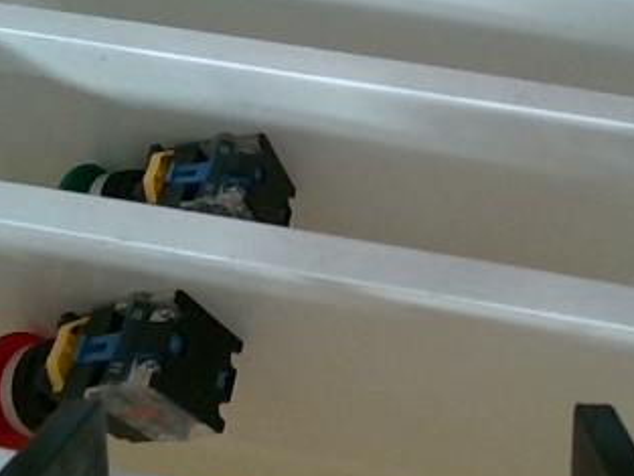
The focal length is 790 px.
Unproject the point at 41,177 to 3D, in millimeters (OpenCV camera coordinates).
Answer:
(-103, -24, 305)

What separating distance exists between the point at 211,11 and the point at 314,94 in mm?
90

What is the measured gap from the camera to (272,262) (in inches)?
7.65

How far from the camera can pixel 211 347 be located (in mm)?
235

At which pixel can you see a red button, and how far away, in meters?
(114, 367), 0.226 meters

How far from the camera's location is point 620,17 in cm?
26.7

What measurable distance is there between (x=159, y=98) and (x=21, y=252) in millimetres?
71

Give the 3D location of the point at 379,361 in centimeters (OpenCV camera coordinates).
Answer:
(1.8, 3.3, 22.0)

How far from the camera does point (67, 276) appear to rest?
22.6cm

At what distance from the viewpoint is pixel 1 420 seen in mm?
255

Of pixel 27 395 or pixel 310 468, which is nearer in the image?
pixel 27 395

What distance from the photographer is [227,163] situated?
26.8 cm

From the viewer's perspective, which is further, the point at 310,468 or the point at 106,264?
the point at 310,468

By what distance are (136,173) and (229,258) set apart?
0.336 feet

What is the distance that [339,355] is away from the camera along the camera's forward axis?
22.3cm

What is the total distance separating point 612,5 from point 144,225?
0.18 meters

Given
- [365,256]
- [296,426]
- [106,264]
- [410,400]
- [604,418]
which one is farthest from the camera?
[296,426]

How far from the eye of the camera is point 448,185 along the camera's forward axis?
0.870 feet
